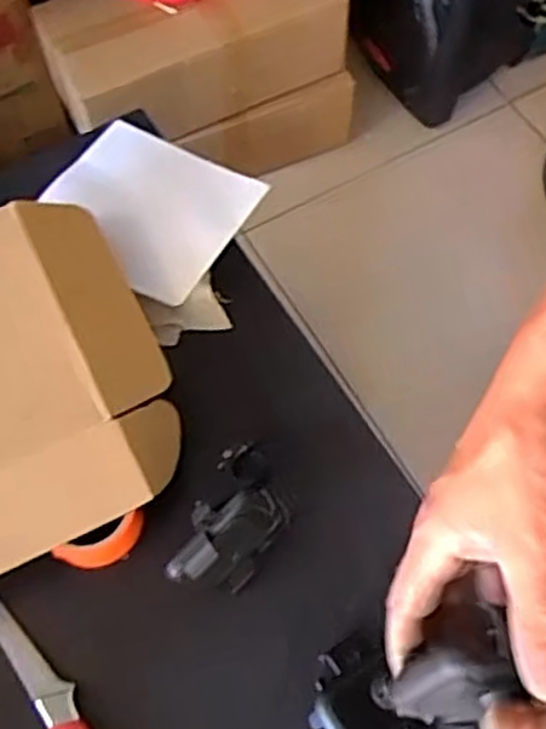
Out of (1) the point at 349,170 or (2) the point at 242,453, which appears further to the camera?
(1) the point at 349,170

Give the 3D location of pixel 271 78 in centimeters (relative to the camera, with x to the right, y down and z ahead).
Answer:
(-0.2, -46.6, 134.8)

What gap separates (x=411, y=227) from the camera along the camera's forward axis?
5.081 ft

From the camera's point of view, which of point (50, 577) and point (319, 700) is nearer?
point (319, 700)

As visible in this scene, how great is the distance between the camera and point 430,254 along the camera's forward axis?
156.5 cm

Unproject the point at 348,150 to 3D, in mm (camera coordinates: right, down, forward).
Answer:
(137, -390, 1514)

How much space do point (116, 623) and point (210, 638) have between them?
81mm

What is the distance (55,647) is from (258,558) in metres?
0.189

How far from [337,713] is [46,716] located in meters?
0.238

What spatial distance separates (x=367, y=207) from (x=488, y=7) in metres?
0.380

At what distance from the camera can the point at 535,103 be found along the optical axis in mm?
1600

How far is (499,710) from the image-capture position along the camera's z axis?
376mm

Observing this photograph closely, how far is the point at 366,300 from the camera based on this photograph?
1541 millimetres

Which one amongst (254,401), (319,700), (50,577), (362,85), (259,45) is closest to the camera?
(319,700)

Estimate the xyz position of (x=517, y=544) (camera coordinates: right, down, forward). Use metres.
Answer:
(0.109, 0.080, 0.370)

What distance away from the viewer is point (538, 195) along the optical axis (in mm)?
1619

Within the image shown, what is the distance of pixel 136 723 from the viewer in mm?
682

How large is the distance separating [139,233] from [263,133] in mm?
611

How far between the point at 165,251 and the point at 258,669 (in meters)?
0.422

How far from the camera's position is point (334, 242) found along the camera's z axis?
59.35 inches

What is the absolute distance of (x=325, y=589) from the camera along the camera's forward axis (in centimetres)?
71.6

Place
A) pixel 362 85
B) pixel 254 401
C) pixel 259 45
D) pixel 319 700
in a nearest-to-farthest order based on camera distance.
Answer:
pixel 319 700 → pixel 254 401 → pixel 259 45 → pixel 362 85
